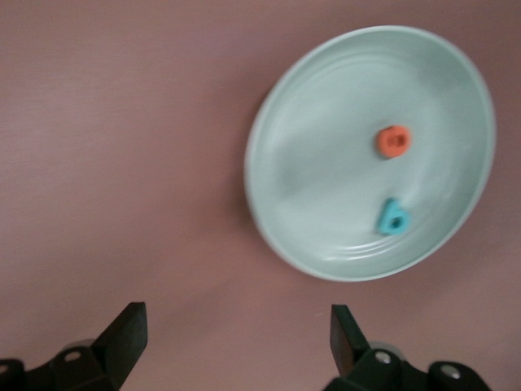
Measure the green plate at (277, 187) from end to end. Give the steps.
Physical size ~ 19.7 cm
Opposite edges: (273, 250), (465, 58)
Size in pixels = sqrt((465 - 273)**2 + (250 - 58)**2) = 272 px
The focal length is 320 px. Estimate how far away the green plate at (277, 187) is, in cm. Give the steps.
Distance from the camera = focal length * physical size / size in pixels = 320 * 19.7 / 272 = 23.2 cm
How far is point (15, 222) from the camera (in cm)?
24.5
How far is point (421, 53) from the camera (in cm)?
22.6
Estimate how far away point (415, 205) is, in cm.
27.9
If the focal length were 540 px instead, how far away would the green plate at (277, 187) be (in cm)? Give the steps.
Distance from the camera = focal length * physical size / size in pixels = 540 * 19.7 / 272 = 39.1 cm
